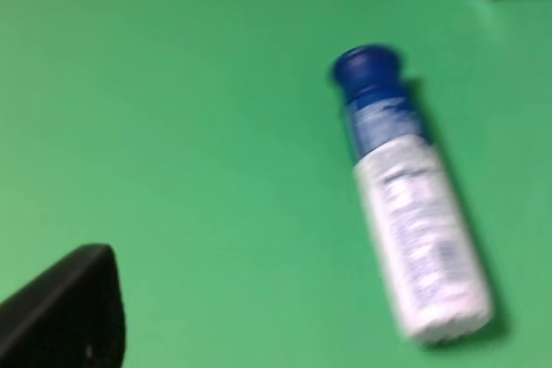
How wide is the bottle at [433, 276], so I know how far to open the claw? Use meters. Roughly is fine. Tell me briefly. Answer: The width across the bottle at [433, 276] works out to 0.05 m.
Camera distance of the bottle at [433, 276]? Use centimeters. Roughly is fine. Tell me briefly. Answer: The z-distance from the camera to the bottle at [433, 276] is 33 cm.
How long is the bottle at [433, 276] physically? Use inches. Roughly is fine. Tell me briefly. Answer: The estimated length of the bottle at [433, 276] is 7 in.
